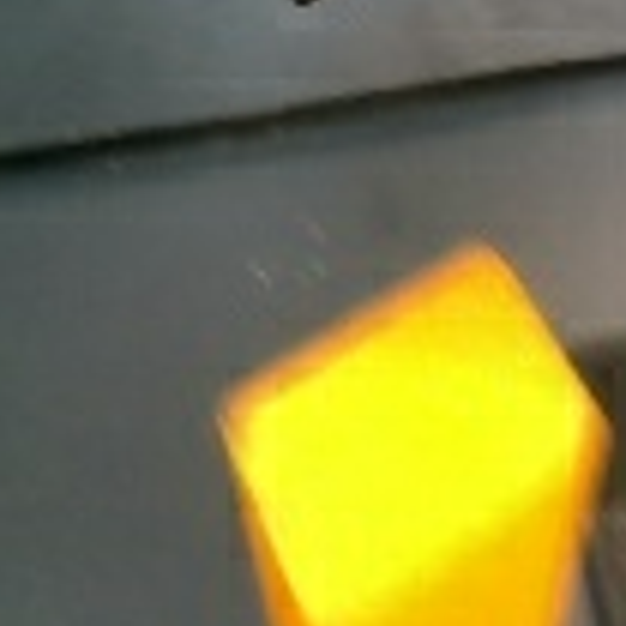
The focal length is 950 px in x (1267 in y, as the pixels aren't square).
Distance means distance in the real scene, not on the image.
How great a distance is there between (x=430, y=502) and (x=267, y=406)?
1.08 inches

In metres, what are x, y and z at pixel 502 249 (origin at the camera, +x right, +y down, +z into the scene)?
(0.071, -0.018, 0.346)

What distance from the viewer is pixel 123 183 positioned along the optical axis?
37.7 cm

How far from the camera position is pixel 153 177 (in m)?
0.378

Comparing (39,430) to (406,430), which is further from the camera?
(39,430)

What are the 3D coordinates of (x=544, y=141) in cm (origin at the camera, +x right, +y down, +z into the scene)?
(9.3, -5.2, 36.9)

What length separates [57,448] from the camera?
32.6 centimetres

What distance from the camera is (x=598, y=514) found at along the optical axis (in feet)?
0.939

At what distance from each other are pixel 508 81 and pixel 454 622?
26.8 centimetres

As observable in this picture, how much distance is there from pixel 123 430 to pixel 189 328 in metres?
0.036

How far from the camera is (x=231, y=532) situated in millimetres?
305

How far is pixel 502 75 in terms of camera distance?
0.380 m

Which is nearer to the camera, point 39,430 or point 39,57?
point 39,430

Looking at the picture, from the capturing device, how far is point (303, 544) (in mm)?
134

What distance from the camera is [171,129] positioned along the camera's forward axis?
0.387 metres

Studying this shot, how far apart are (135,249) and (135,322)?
2.6cm

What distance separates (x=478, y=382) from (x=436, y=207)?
0.221 metres

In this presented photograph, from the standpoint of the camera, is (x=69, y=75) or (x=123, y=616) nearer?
(x=123, y=616)

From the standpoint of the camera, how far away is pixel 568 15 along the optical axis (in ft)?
1.229

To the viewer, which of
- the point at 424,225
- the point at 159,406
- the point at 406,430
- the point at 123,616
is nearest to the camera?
the point at 406,430

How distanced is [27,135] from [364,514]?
0.917 feet

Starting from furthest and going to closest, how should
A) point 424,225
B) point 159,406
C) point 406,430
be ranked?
point 424,225 > point 159,406 > point 406,430

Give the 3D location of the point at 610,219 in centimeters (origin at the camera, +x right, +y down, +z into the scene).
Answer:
(11.4, -2.7, 34.8)
